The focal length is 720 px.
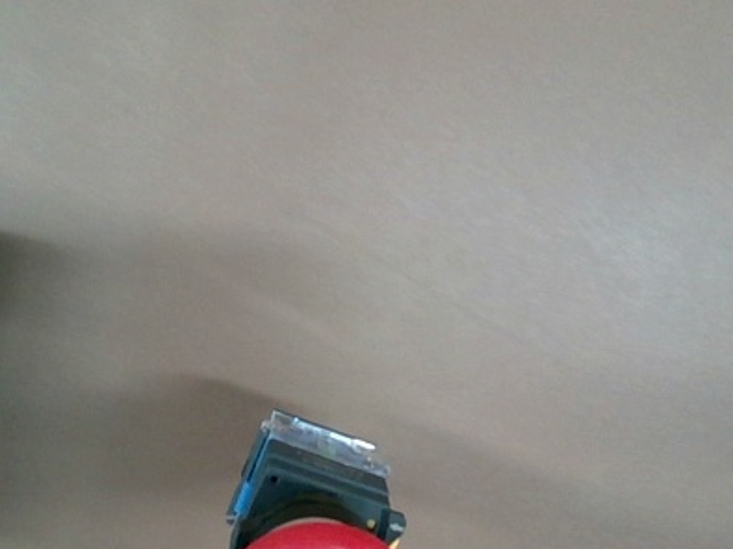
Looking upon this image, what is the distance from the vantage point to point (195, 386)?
0.26 m

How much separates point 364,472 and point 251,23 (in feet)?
0.51

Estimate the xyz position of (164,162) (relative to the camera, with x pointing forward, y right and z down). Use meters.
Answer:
(0.251, -0.070, -0.038)

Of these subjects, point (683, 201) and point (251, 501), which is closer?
point (251, 501)

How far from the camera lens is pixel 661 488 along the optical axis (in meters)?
0.27

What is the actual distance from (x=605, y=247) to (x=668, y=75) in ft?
0.21

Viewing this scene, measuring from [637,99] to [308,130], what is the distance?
117mm

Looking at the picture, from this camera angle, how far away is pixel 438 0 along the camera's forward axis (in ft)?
0.83

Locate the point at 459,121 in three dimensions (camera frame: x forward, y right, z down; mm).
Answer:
(257, 33, -53)

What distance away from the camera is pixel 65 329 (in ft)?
0.83

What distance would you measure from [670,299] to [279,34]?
0.17 meters

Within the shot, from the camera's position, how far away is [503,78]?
0.26m

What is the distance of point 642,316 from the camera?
0.27m

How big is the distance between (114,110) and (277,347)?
9.9 cm

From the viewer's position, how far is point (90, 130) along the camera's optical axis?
9.81 inches

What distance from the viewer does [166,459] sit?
0.26 m

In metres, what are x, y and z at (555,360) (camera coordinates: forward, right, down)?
(0.264, 0.070, 0.032)

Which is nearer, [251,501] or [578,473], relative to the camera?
[251,501]

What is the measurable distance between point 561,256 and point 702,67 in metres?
0.08

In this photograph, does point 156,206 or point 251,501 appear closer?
point 251,501

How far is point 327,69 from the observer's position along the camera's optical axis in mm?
253
